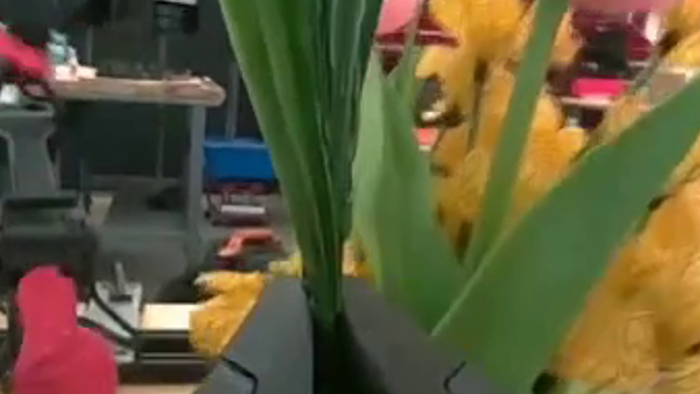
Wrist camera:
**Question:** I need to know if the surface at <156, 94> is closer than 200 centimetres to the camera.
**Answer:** No

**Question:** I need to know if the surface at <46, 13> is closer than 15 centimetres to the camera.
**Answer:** No

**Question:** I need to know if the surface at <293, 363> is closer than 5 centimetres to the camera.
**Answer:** No

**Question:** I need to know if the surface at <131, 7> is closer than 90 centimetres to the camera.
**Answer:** Yes

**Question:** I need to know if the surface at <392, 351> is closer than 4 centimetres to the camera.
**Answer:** No

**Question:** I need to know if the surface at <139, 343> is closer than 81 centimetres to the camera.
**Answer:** Yes

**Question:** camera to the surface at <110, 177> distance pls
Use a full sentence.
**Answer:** The scene depth at the surface at <110, 177> is 312.7 centimetres.

